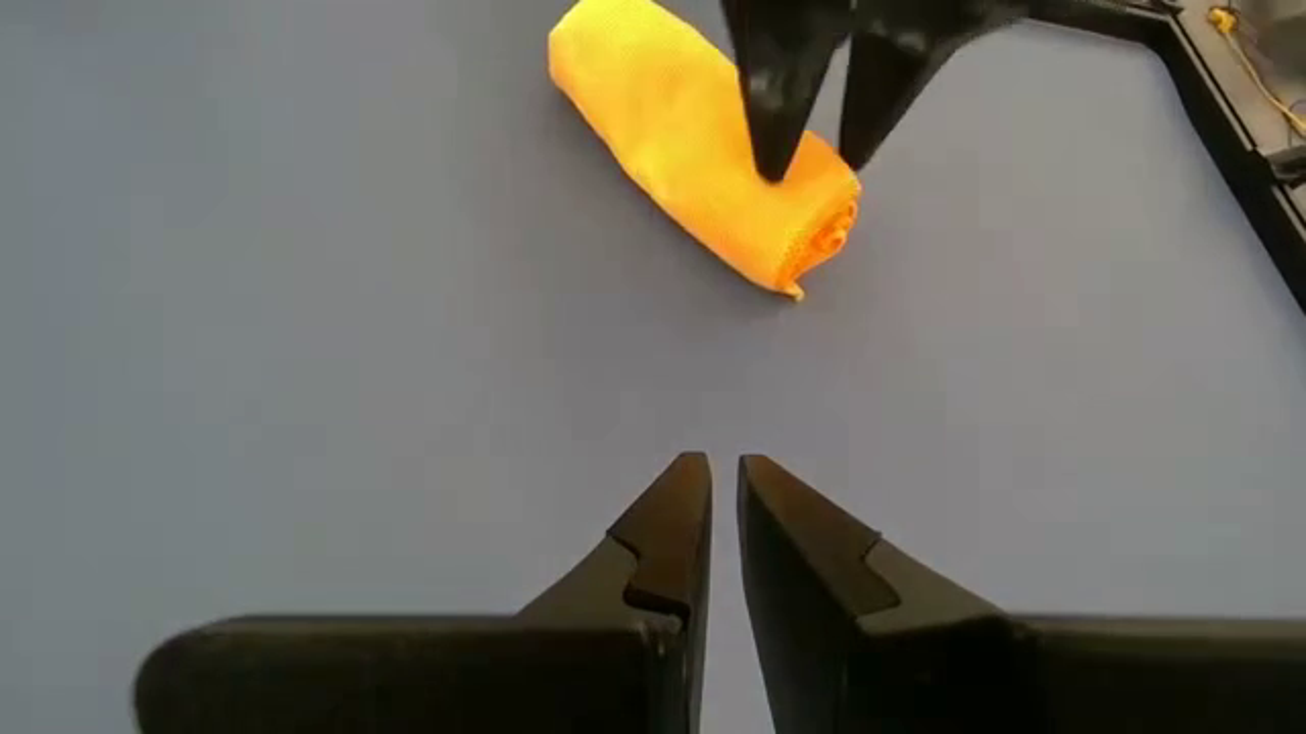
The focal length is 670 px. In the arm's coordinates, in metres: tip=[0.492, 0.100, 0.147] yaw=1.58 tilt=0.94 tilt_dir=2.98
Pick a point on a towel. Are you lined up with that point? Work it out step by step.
Towel: at (705, 151)
Where the gripper would land if it went straight down: (591, 639)
Offset right in the picture ~ 0.026 m
Offset up in the picture ~ 0.175 m
Picture right, in the arm's axes = (cos(yaw), sin(yaw)) = (cos(1.58), sin(1.58)) = (-0.009, 1.000)
Picture up, in the arm's axes = (-sin(yaw), cos(yaw)) = (-1.000, -0.009)
Move = offset right * picture right + offset up * picture up = 0.026 * (-0.009, 1.000) + 0.175 * (-1.000, -0.009) = (-0.175, 0.024) m
Goal = tip + move = (0.492, 0.100) + (-0.175, 0.024) = (0.317, 0.124) m
Distance to move = sqrt((-0.175)**2 + 0.024**2) = 0.177 m
Lined up (within 0.02 m)? 0.177 >= 0.02, so no
